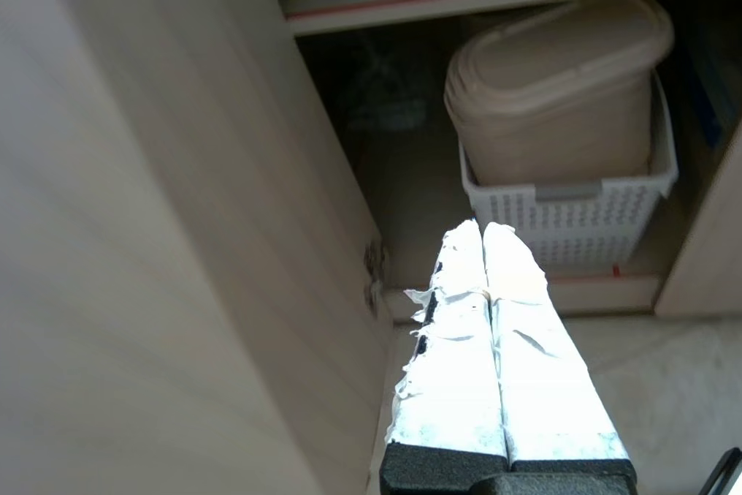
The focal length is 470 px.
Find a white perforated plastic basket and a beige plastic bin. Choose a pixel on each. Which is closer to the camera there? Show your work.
White perforated plastic basket: pixel (578, 221), depth ≈ 64.1 cm
Beige plastic bin: pixel (549, 85), depth ≈ 49.6 cm
Compare the depths: 49.6 < 64.1
Closer: beige plastic bin
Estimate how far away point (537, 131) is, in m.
0.537
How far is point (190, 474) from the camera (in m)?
0.327
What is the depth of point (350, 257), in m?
0.590
